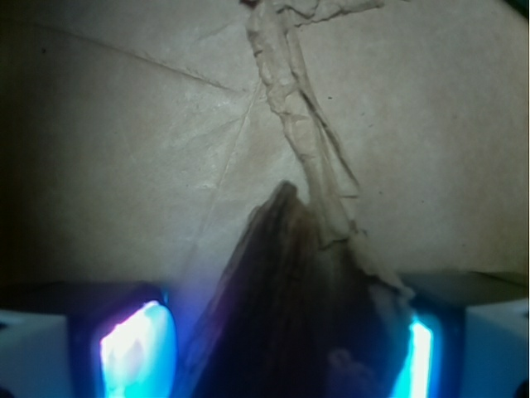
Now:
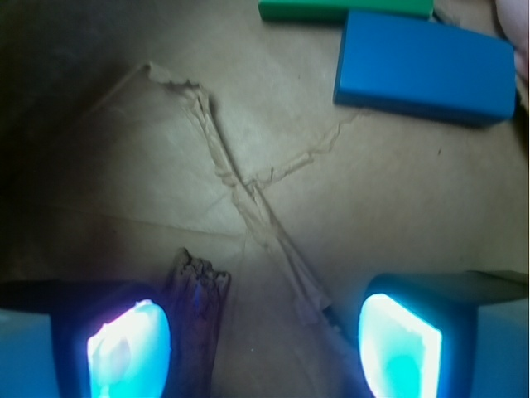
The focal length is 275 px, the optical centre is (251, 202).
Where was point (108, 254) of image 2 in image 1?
[35, 86]
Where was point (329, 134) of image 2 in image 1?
out of view
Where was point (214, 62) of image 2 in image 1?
out of view
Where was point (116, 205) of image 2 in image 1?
[65, 13]
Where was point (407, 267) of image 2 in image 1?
[488, 205]
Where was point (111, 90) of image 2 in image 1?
out of view
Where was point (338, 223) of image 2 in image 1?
[403, 109]
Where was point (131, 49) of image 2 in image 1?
out of view
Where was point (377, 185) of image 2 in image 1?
[468, 70]
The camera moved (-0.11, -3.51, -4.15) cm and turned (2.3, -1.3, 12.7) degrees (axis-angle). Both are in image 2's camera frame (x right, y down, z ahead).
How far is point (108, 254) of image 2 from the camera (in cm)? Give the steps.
Same point in image 1: (35, 86)
Lens distortion: too large to triangulate
Depth: about 10.9 cm
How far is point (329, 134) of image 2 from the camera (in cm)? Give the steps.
Same point in image 1: out of view, so can't triangulate
Depth: about 10.5 cm
